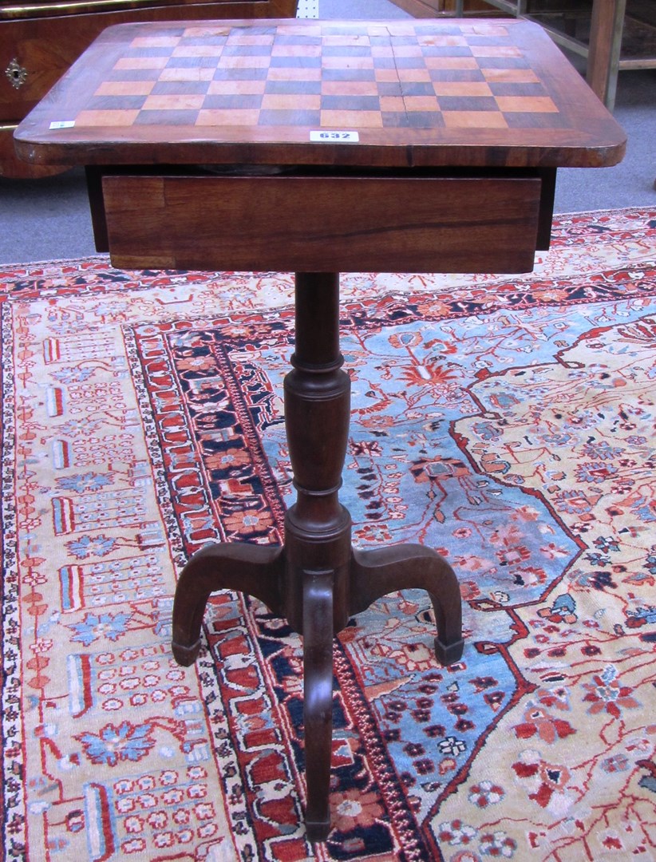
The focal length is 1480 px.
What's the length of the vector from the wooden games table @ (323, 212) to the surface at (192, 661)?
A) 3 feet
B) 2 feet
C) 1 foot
B) 2 feet
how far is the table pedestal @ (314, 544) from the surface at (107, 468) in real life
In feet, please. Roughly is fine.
2 feet
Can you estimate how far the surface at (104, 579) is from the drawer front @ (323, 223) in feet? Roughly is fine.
2 feet
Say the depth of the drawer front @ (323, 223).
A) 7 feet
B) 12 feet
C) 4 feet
C) 4 feet
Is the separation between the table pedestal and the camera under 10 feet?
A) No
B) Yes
B) Yes
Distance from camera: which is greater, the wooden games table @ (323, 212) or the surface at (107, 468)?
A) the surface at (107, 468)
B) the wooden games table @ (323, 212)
A) the surface at (107, 468)
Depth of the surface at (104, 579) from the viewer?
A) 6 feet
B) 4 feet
A) 6 feet
